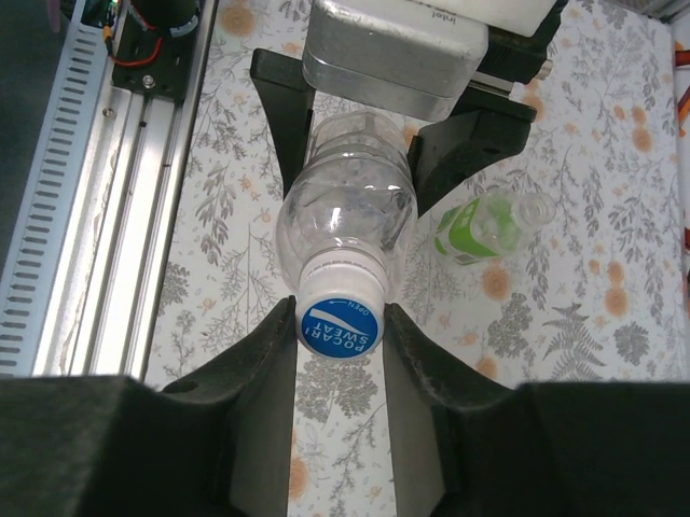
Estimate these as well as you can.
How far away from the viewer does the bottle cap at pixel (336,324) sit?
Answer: 135 mm
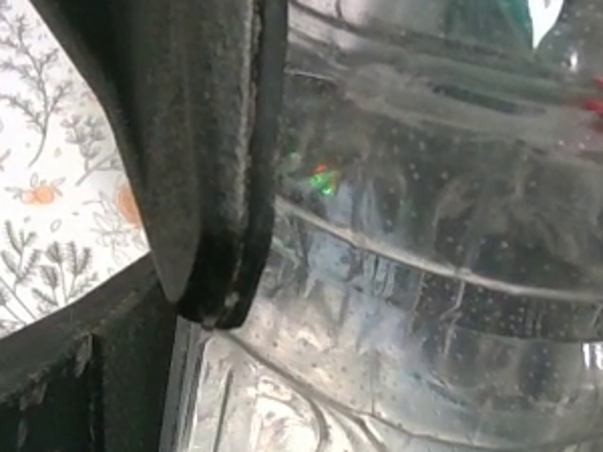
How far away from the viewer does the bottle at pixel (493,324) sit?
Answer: 67 mm
